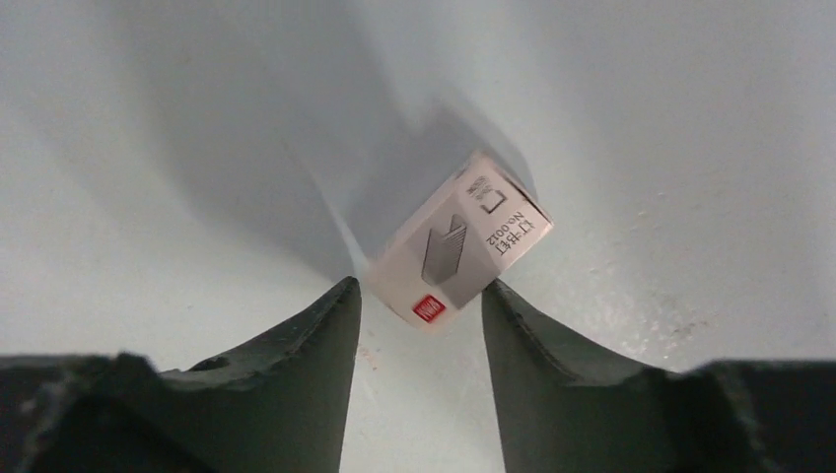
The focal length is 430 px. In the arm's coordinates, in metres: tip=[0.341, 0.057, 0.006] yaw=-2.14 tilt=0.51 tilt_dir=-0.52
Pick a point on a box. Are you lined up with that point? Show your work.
Box: pixel (480, 222)
Where the gripper would land: (419, 288)
Gap right in the picture ~ 0.020 m
Gap up in the picture ~ 0.027 m
Picture right, in the arm's axes = (cos(yaw), sin(yaw)) = (cos(-2.14), sin(-2.14)) = (-0.539, -0.842)
Picture up, in the arm's axes = (-sin(yaw), cos(yaw)) = (0.842, -0.539)
Move = gap right * picture right + gap up * picture up = 0.020 * (-0.539, -0.842) + 0.027 * (0.842, -0.539) = (0.012, -0.031) m
Target = tip + move = (0.341, 0.057) + (0.012, -0.031) = (0.353, 0.026) m
Distance to move = sqrt(0.012**2 + (-0.031)**2) = 0.033 m
Lined up (within 0.02 m)? 0.033 >= 0.02, so no
